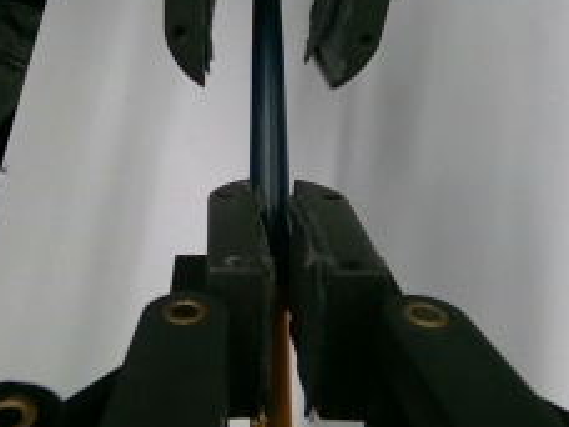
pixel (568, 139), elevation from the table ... 0 centimetres
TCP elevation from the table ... 11 centimetres
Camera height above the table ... 22 centimetres
